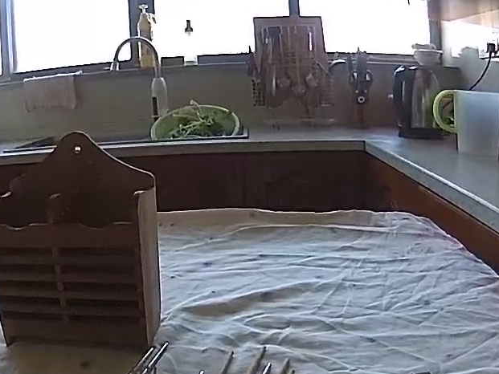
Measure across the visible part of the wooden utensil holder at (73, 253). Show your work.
Real span ≈ 18.8 cm
Edges: (64, 137), (73, 343)
Span in pixels = √((73 - 64)² + (343 - 137)²) = 206 px
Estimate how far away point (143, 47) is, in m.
1.878
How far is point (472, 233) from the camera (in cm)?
66.6
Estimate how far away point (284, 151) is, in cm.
139.9
